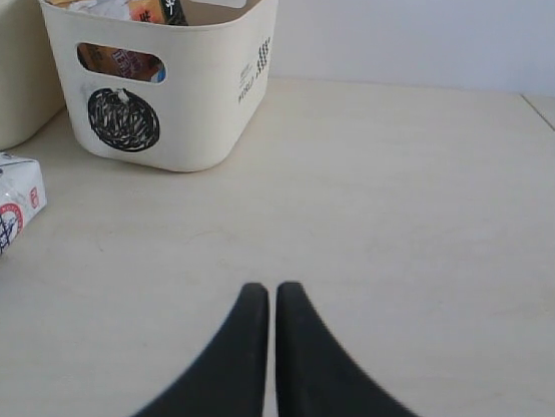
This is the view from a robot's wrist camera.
- Need to know the nearer one: the surface at x=436, y=61 or the surface at x=37, y=334. Tell me briefly.
- I'd say the surface at x=37, y=334.
- Need depth of the surface at x=53, y=266 from the camera. I need it in mm. Tell me briefly.
- Somewhere near 362 mm.
- i need the depth for the surface at x=171, y=200
I need it in mm. Tell me briefly.
- The depth is 430 mm.
